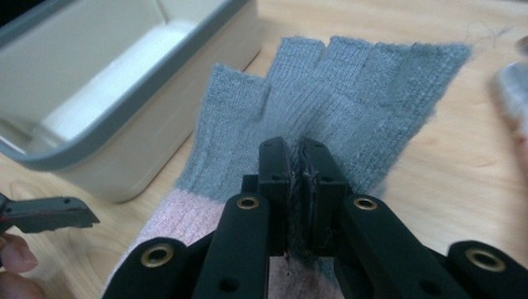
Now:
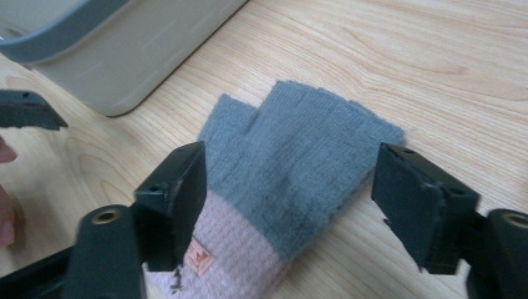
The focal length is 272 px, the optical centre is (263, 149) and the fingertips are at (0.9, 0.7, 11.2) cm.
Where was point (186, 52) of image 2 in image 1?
[188, 131]
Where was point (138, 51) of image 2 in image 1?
[150, 140]
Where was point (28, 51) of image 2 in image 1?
[56, 161]
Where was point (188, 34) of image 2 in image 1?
[190, 115]
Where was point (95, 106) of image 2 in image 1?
[105, 196]
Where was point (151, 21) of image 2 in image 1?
[162, 112]
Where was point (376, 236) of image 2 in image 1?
out of view
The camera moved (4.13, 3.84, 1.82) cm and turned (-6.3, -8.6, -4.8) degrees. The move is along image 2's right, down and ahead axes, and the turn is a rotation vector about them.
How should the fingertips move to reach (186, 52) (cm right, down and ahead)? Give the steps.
In image 1: (188, 131)
Lens distortion: small
With the camera's turn undone = (188, 131) rotated by (6.3, 8.6, 4.8) degrees = (233, 97)
Parallax in x = 233 - 186 = 47 px
Pixels from centre = 233 - 263 = -30 px
Depth = (focal length * move right - pixels from centre * move ahead) / parallax = (272 * 4.13 - (-30) * 1.82) / 47 = (1123.36 - (-54.6)) / 47 = 1177.96 / 47 = 25.1 cm
Right of the camera = (x - centre x) * depth / focal length = (186 - 263) * 25.1 / 272 = -7.1 cm
Down from the camera = (y - centre y) * depth / focal length = (52 - 149) * 25.1 / 272 = -9.0 cm
Offset = (right, down, depth) - fingertips = (-7.1, -9.0, 25.1) - (0.9, 0.7, 11.2) = (-8.0, -9.7, 13.9) cm
Between the fingers? no
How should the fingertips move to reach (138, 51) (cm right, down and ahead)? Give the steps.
In image 1: (150, 140)
Lens distortion: small
With the camera's turn undone = (150, 140) rotated by (6.3, 8.6, 4.8) degrees = (197, 104)
Parallax in x = 197 - 138 = 59 px
Pixels from centre = 197 - 263 = -66 px
Depth = (focal length * move right - pixels from centre * move ahead) / parallax = (272 * 4.13 - (-66) * 1.82) / 59 = (1123.36 - (-120.12)) / 59 = 1243.48 / 59 = 21.1 cm
Right of the camera = (x - centre x) * depth / focal length = (138 - 263) * 21.1 / 272 = -9.7 cm
Down from the camera = (y - centre y) * depth / focal length = (51 - 149) * 21.1 / 272 = -7.6 cm
Offset = (right, down, depth) - fingertips = (-9.7, -7.6, 21.1) - (0.9, 0.7, 11.2) = (-10.6, -8.3, 9.9) cm
Between the fingers? no
